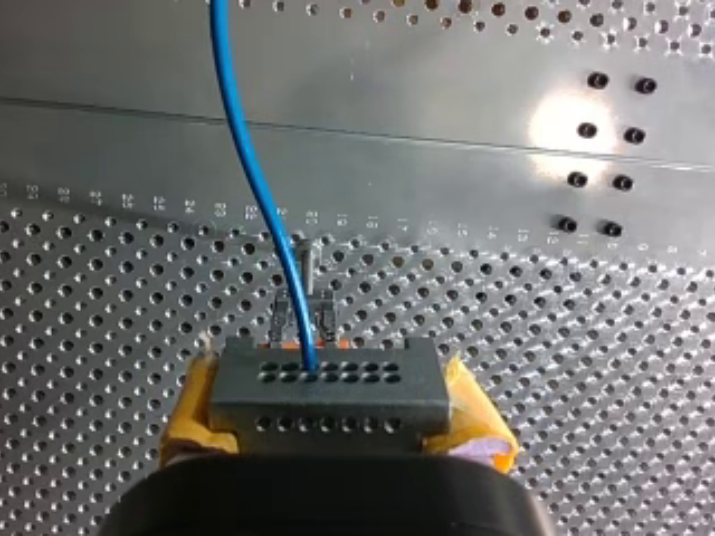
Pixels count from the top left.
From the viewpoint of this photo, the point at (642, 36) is 42.2 cm away.
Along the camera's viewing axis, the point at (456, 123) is 42.9 cm out.
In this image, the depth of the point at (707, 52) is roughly 42.7 cm.
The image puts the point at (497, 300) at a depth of 46.4 cm.
